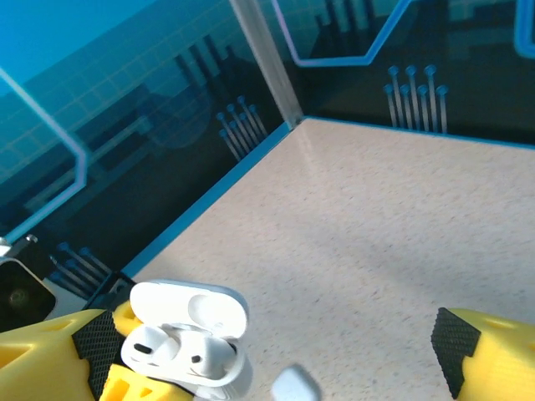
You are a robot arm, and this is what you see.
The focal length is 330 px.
Distance from the fingertips to the white charging case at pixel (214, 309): 2 in.
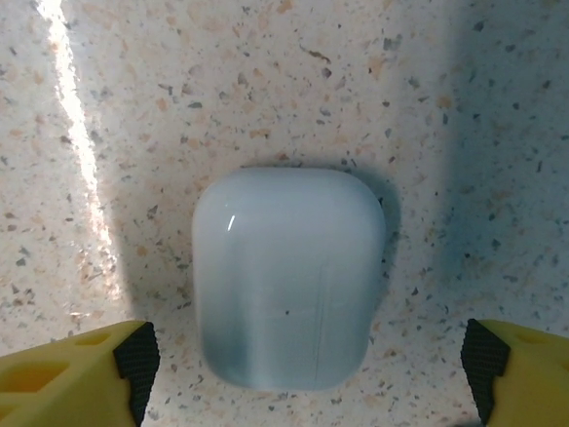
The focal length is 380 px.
Distance from the fingertips to the white charging case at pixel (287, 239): 1 in.
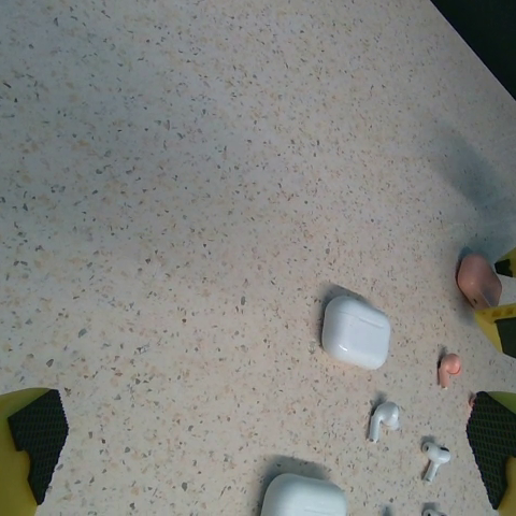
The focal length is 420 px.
Distance from the fingertips to the charging case at pixel (292, 495): 7 in.
